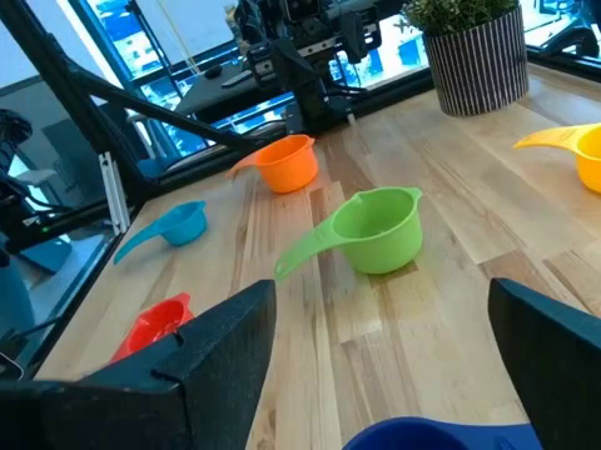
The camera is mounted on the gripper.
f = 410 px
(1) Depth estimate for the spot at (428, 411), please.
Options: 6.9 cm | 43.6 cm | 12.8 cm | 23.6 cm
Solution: 23.6 cm
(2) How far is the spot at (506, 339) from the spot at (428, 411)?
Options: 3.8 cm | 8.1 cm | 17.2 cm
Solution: 17.2 cm
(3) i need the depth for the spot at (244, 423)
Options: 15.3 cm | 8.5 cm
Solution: 8.5 cm
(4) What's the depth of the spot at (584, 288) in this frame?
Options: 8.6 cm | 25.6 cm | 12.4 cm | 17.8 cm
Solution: 25.6 cm
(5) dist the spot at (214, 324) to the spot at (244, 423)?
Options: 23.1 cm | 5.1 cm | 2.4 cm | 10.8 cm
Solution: 2.4 cm
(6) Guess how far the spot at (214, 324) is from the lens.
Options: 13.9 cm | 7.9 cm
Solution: 7.9 cm
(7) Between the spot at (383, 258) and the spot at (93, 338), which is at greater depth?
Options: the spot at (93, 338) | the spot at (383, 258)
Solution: the spot at (93, 338)
